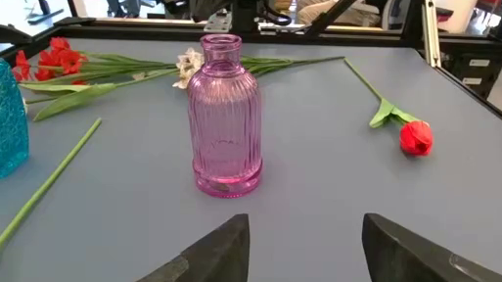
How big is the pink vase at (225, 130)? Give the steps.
Physical size: about 13.4 cm
Endpoints: (221, 34), (228, 197)
Size in pixels = sqrt((228 - 221)^2 + (197 - 34)^2) = 163 px
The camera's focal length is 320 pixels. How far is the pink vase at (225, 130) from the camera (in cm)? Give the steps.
Depth = focal length * physical size / size in pixels = 320 * 13.4 / 163 = 26.3 cm
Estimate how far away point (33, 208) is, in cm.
26.7
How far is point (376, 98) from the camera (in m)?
0.48
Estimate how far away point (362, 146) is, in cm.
37.3
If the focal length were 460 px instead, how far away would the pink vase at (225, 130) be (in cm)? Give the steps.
Depth = focal length * physical size / size in pixels = 460 * 13.4 / 163 = 37.8 cm
